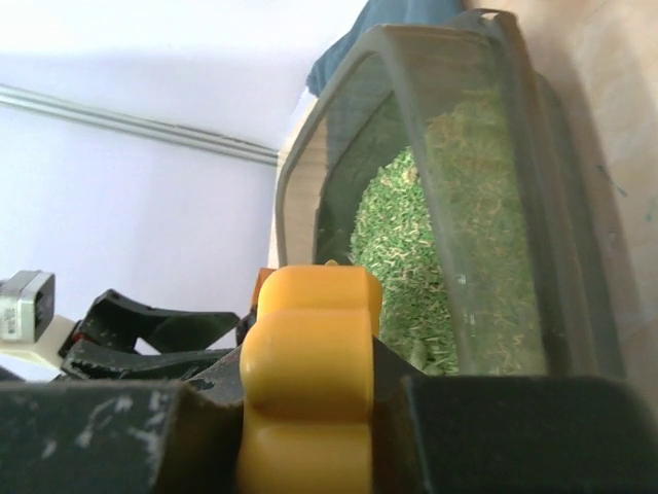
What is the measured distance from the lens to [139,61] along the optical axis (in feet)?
2.350

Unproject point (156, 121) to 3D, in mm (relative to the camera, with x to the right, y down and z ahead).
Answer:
(-384, -286, 893)

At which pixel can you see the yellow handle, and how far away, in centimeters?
(308, 381), 6.0 centimeters

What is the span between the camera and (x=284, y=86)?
77.4 centimetres

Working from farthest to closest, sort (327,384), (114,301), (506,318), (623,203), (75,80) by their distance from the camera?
(75,80) → (114,301) → (623,203) → (506,318) → (327,384)

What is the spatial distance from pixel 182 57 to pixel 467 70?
66.2 centimetres

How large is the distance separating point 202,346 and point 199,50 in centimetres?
54.0

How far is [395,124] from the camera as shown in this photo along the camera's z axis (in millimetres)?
329

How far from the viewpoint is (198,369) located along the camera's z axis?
1.028 feet

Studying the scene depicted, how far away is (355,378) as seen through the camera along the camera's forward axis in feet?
0.198

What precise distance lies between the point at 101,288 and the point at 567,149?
2.748ft

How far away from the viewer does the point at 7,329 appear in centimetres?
27.9

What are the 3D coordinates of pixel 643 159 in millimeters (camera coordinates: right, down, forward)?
(145, -42, 184)

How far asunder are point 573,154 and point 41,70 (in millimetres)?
896

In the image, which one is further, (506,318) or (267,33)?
(267,33)

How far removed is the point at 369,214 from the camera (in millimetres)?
380

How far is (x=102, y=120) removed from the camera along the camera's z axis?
0.850m

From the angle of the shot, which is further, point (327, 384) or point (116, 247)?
point (116, 247)
